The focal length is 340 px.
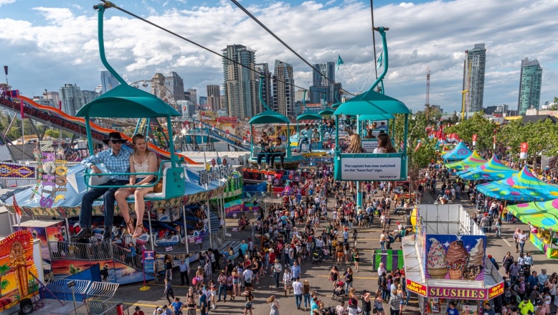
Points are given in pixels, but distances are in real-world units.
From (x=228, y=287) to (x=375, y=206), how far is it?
1328 cm

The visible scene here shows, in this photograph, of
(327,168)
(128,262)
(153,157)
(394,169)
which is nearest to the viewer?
(153,157)

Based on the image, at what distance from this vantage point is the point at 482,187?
23.2 m

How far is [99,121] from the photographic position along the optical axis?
1786 inches

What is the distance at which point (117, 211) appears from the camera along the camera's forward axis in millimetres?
15008

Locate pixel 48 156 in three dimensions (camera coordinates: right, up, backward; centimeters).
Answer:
(-820, 5, -1219)

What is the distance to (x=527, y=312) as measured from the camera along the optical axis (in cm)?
1124

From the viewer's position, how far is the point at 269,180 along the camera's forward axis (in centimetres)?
2652

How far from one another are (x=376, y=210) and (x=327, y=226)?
437 centimetres

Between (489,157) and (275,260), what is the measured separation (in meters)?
44.4

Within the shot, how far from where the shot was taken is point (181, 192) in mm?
4949

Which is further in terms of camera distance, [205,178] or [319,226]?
[319,226]

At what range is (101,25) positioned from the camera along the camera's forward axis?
15.1 feet

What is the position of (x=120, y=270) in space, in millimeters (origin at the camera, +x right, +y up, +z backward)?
(-6896, -4926, -14867)

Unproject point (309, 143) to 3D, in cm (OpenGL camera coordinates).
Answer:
(256, 118, -2892)

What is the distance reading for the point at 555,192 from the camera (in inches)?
825

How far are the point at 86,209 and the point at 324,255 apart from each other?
1346cm

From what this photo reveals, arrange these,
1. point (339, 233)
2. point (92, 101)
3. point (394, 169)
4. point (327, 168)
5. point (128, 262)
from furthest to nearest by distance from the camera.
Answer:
1. point (327, 168)
2. point (339, 233)
3. point (128, 262)
4. point (394, 169)
5. point (92, 101)

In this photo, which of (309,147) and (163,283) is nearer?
(163,283)

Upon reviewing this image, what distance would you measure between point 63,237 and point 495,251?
20361 millimetres

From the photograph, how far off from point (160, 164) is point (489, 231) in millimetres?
20885

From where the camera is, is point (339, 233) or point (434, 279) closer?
point (434, 279)

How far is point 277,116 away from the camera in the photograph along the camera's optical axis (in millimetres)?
18250
